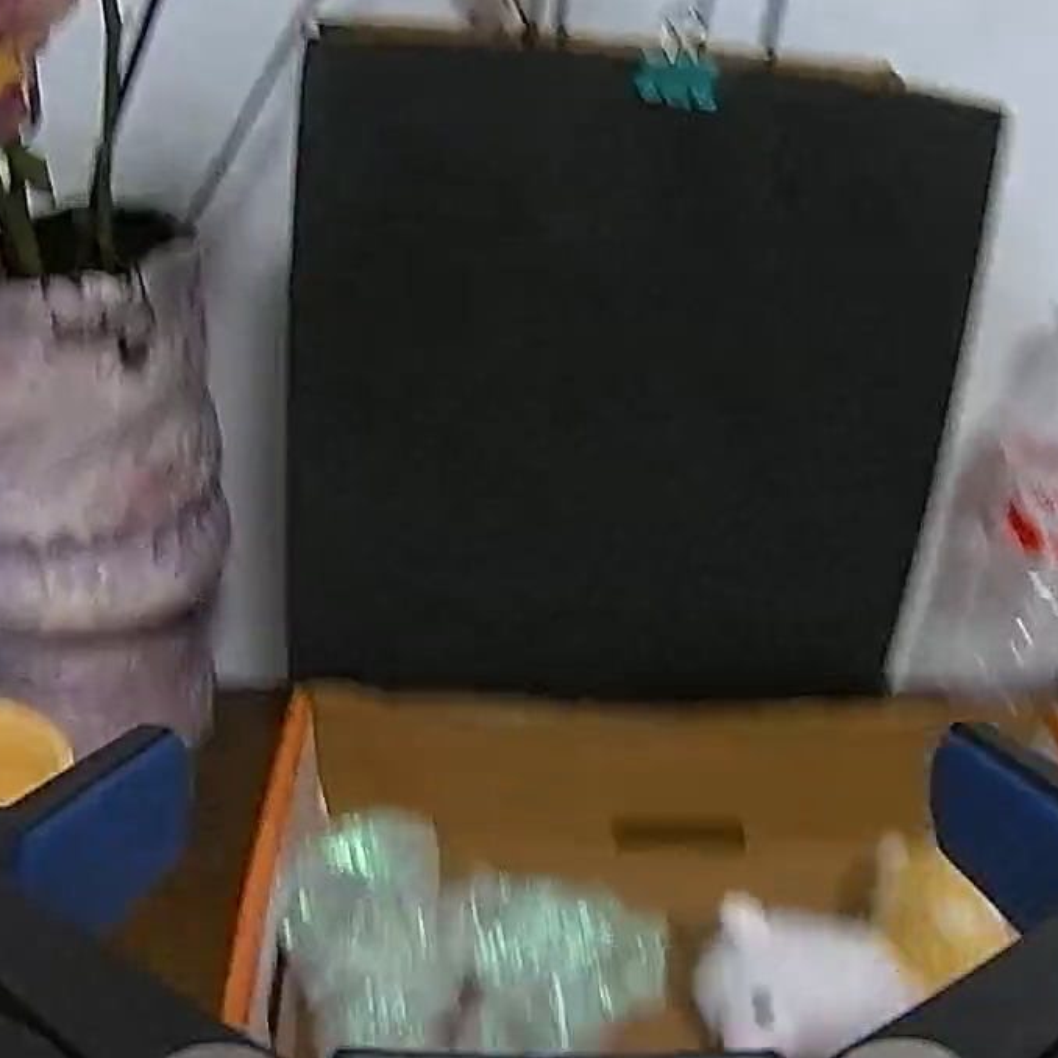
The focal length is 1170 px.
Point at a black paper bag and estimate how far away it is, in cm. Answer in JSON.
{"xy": [621, 375], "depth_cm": 42.7}
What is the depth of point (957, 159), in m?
0.401
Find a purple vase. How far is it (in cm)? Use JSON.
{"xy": [75, 493], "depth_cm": 42.1}
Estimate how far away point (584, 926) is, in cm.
39.0
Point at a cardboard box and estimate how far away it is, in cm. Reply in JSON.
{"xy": [673, 812], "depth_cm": 49.4}
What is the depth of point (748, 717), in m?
0.476
